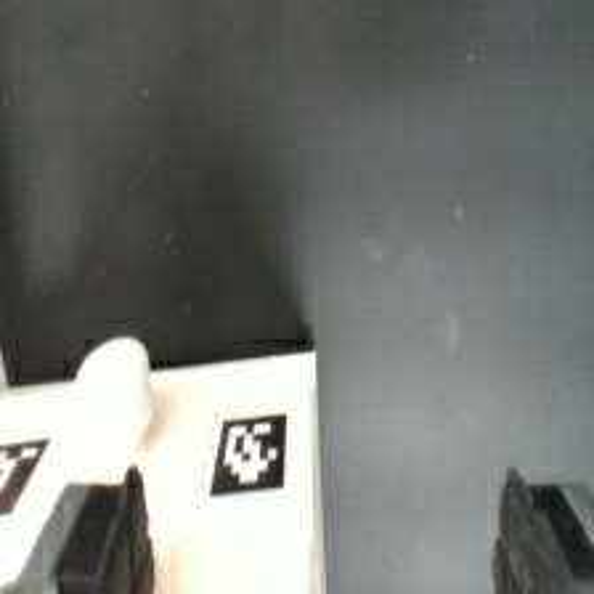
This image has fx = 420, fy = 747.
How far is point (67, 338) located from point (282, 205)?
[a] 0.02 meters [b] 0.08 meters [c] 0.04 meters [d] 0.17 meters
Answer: b
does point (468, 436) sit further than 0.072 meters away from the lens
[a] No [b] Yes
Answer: b
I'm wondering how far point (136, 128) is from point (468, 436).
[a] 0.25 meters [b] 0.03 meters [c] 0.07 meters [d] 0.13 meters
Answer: d
